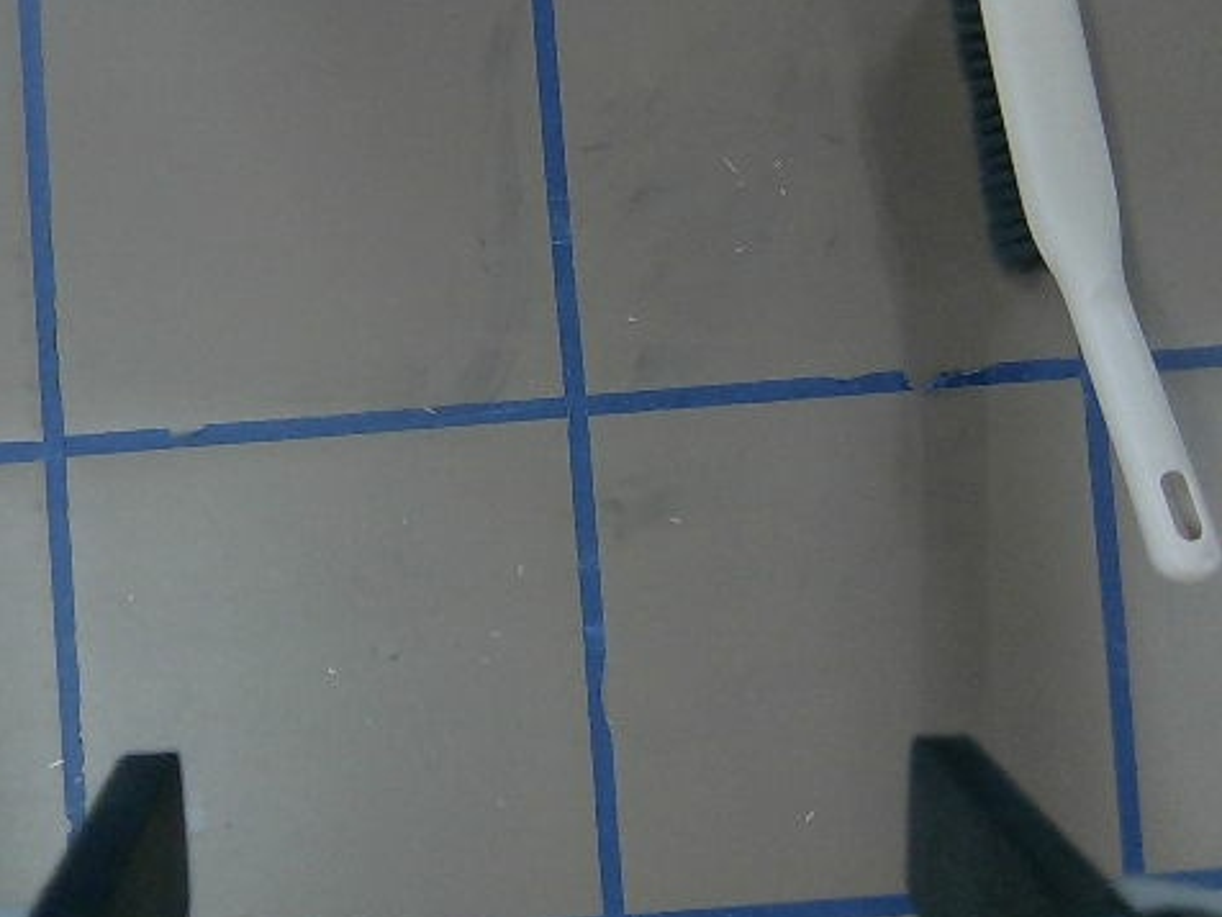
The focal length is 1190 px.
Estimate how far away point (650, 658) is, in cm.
54.4
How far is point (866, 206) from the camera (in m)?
0.55
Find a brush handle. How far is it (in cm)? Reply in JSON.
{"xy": [1171, 507], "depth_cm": 46.0}
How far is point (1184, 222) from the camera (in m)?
0.54
